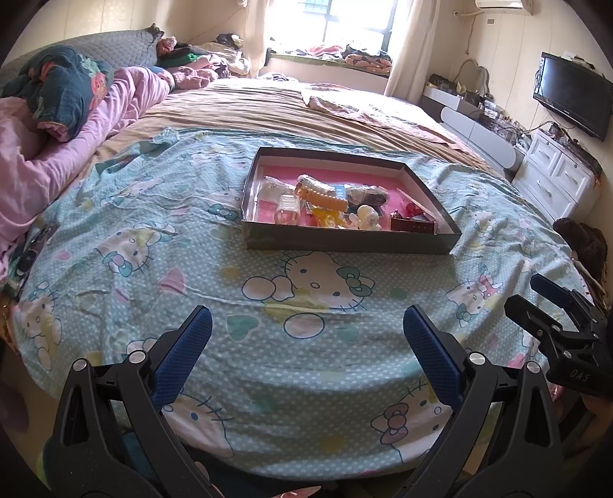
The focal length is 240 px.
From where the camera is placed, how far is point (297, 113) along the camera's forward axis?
72.7 cm

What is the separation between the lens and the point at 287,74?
2.262 meters

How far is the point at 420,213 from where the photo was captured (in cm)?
33.6

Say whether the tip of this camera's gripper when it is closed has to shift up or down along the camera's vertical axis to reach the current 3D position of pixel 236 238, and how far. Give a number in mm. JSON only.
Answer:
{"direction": "up", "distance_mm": 43}

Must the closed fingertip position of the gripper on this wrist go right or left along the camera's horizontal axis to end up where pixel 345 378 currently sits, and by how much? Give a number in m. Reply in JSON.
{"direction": "right", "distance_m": 0.032}

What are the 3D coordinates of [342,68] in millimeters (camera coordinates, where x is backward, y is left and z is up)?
(-2205, -425, 2088)

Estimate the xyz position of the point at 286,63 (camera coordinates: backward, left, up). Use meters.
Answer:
(-2.183, 0.241, 2.137)

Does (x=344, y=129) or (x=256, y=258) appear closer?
(x=256, y=258)

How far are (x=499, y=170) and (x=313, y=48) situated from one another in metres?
2.548

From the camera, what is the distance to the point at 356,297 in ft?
0.784

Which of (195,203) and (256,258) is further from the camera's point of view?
(195,203)

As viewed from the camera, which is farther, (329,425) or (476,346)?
(476,346)

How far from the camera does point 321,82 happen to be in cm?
232.7

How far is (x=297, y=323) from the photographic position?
8.17 inches

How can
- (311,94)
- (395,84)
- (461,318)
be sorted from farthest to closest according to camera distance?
1. (395,84)
2. (311,94)
3. (461,318)

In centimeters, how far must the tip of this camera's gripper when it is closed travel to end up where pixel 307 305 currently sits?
9.5

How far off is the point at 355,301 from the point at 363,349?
0.178 feet

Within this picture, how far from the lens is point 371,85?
7.554ft

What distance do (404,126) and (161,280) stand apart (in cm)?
99.1

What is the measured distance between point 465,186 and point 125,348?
732 mm

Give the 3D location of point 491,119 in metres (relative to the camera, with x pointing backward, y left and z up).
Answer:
(-1.456, -1.732, 1.168)

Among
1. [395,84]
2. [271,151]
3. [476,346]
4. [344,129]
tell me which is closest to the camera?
[476,346]

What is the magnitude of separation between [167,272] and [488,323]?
1.230 feet

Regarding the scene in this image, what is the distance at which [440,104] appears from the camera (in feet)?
6.270

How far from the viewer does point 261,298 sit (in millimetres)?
219

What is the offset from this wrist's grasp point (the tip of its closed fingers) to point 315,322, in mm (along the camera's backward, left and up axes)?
(-79, -9, -37)

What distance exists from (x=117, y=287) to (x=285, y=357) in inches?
7.57
